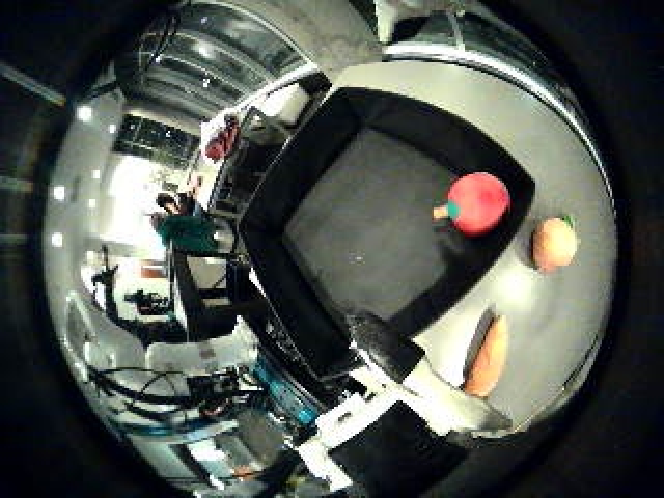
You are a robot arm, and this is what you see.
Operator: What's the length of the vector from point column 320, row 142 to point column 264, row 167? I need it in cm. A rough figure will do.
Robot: About 180 cm.
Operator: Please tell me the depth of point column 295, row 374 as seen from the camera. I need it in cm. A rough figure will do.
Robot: About 34 cm.
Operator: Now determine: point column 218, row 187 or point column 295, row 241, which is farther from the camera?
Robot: Point column 218, row 187.
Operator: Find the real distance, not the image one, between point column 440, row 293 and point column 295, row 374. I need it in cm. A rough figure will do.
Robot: About 41 cm.
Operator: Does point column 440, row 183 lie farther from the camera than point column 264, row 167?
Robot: Nope.
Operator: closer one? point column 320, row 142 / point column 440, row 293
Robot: Point column 440, row 293.
